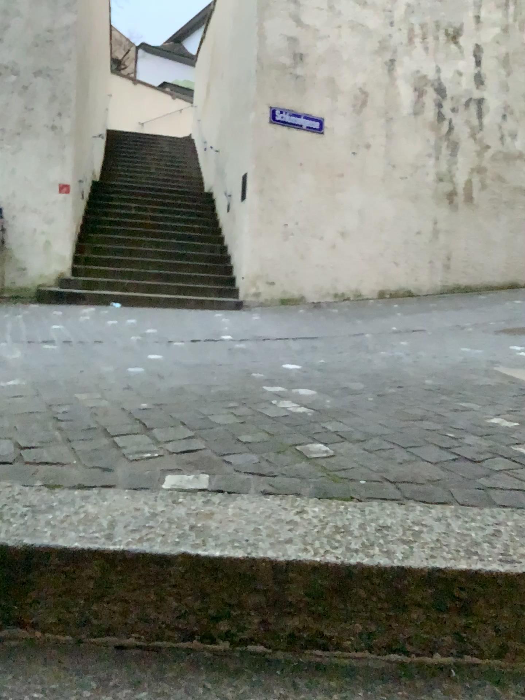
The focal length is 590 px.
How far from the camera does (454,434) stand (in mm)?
1835

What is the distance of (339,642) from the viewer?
103 cm

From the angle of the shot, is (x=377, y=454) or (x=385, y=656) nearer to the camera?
(x=385, y=656)

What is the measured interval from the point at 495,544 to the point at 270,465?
0.55m

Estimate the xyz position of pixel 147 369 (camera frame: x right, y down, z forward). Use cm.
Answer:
(-51, 12, 265)

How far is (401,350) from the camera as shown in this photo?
3.81 meters

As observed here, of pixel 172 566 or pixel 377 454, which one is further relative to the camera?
pixel 377 454

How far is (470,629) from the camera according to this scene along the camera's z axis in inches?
40.2

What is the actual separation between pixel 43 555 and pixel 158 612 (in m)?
0.22

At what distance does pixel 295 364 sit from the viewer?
309 cm

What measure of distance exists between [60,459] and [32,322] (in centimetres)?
358

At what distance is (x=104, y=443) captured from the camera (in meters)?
1.53

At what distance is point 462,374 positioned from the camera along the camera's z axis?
294cm

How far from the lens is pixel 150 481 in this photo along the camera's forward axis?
4.29 feet

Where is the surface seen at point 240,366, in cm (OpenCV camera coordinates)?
(-10, 12, 290)

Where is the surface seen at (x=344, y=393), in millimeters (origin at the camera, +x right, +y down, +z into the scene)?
(334, 207, 2357)

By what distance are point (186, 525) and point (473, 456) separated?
0.88m

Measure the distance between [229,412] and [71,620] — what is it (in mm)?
946

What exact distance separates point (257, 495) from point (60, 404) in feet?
2.89

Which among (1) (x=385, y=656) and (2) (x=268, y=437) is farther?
(2) (x=268, y=437)

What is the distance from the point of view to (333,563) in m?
1.01
